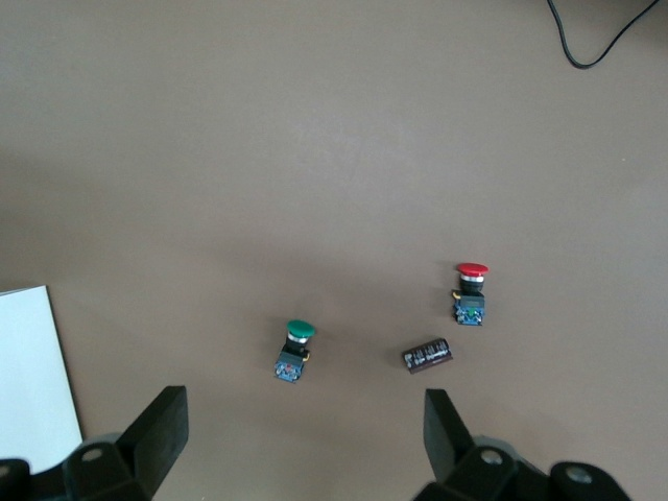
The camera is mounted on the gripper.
what's the side-to-side gap from the fingers to the green-capped button near (297, 328)
(in cm) Reply in plain English. 3.7 centimeters to the left, roughly.
Looking at the gripper, is the small dark block near (430, 354) off to its left or its right? Reply in plain English. Right, I think.
Would a 20 centimeters advance of the TCP along its approach vector fall short of the small dark block near (430, 354)? yes
